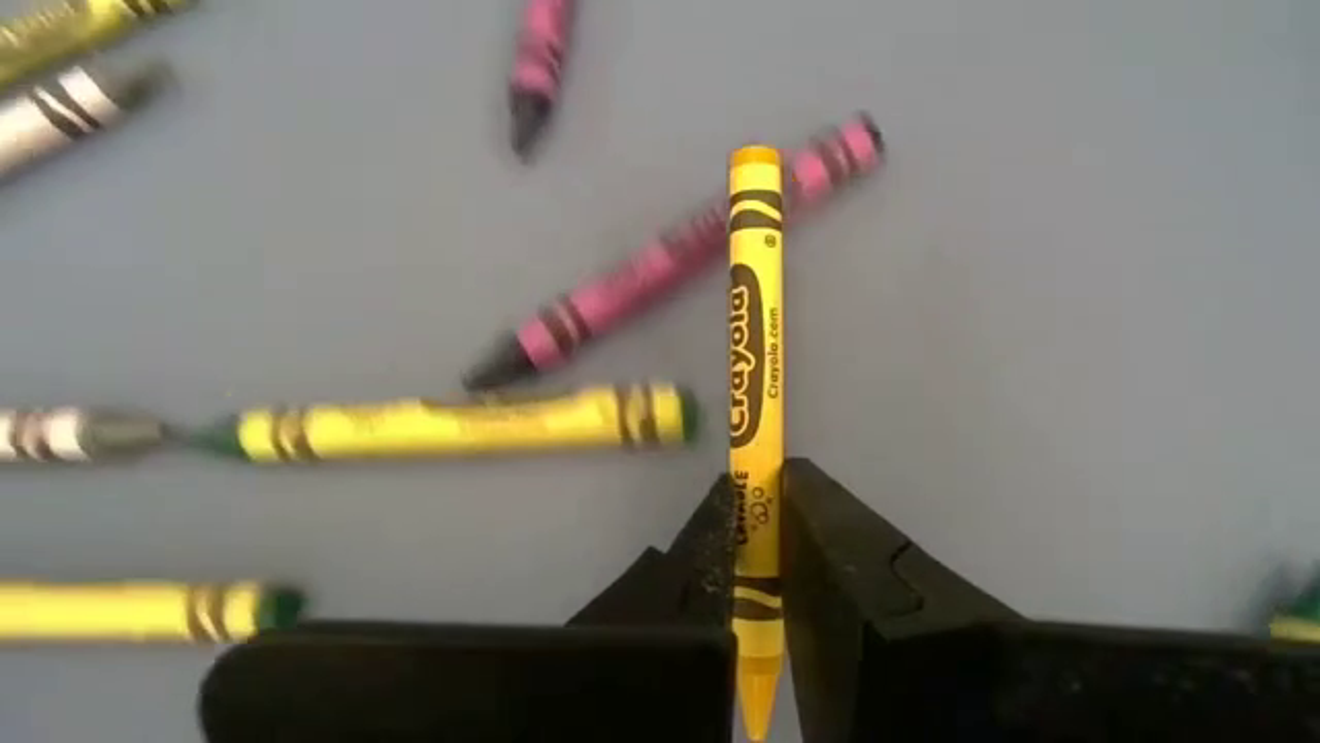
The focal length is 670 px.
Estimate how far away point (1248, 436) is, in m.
0.121
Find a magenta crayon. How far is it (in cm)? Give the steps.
Position in the image: (533, 89)
Edge pixels: (512, 72), (563, 81)
Size in pixels = sqrt((563 - 512)**2 + (81 - 72)**2) = 52 px
True size ~ 1.0 cm
Distance from the camera = focal length * true size / size in pixels = 670 * 1.0 / 52 = 12.9 cm
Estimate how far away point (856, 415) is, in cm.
12.3
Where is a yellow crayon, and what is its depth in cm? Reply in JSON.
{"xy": [753, 168], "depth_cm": 10.6}
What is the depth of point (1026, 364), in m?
0.124
